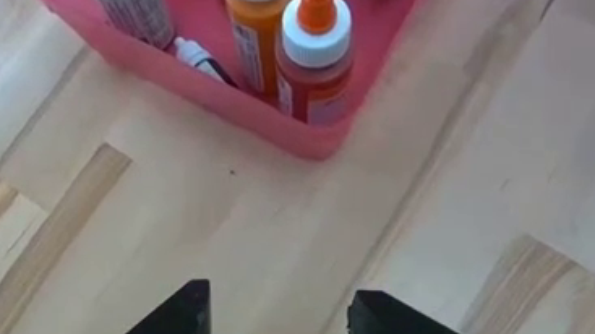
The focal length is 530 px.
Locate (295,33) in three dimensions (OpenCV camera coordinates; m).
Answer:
(-0.001, -0.051, 0.209)

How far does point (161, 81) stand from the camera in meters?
0.297

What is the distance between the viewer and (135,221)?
0.285 m

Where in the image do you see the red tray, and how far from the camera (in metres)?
[195, 78], 0.257 metres

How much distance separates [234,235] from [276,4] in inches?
4.75

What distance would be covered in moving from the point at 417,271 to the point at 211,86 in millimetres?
140

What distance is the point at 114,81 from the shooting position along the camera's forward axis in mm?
313

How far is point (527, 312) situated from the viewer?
0.882 ft

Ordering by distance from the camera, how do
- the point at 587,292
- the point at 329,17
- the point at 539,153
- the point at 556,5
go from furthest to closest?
1. the point at 556,5
2. the point at 539,153
3. the point at 587,292
4. the point at 329,17

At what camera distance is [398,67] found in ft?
1.028

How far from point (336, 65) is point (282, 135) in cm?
6.0

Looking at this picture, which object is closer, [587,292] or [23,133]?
[587,292]

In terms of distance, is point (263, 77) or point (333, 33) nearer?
point (333, 33)

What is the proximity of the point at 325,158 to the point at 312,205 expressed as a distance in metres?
0.027

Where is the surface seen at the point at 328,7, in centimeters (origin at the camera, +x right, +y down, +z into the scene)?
(1.1, -5.8, 20.2)

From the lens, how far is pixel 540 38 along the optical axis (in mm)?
318

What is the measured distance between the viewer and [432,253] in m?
0.278

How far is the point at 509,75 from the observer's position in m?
0.311
